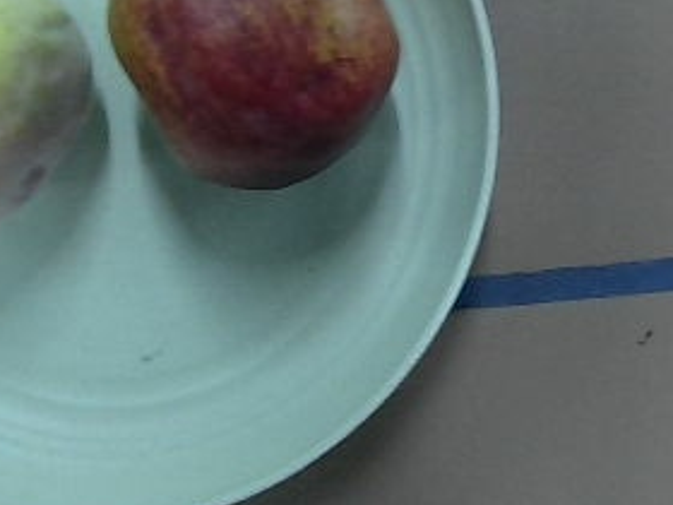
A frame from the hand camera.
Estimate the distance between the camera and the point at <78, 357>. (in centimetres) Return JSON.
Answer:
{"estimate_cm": 33.2}
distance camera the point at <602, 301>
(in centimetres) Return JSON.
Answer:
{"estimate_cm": 32.8}
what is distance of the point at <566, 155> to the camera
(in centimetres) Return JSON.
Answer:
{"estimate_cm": 32.8}
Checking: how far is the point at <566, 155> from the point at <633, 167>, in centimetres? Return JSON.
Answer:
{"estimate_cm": 2.0}
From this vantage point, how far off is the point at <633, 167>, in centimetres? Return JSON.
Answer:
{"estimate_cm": 32.7}
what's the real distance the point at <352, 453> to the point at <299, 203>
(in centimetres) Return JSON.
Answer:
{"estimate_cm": 7.6}
